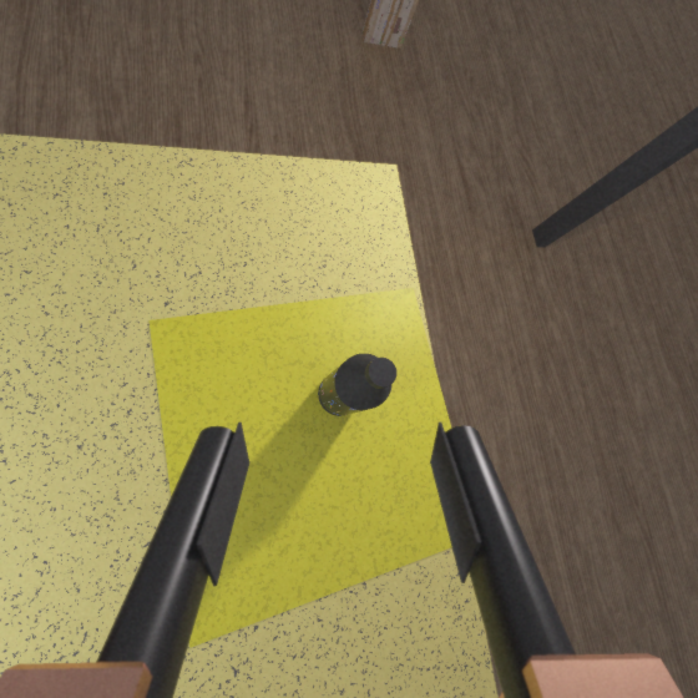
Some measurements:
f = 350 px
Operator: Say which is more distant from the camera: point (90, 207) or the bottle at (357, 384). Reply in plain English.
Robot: Point (90, 207) is further.
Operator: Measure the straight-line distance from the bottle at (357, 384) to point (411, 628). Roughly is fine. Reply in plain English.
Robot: About 364mm.
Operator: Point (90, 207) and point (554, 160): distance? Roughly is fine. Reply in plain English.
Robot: The distance is about 2485mm.
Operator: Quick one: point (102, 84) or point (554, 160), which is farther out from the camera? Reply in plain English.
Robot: Point (554, 160) is deeper.
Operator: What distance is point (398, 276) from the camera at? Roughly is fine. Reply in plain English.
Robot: 606mm or so.
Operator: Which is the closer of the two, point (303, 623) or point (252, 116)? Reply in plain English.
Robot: Point (303, 623), I think.
